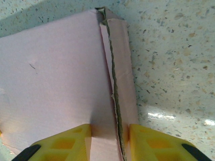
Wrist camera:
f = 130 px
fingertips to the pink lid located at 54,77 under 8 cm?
yes

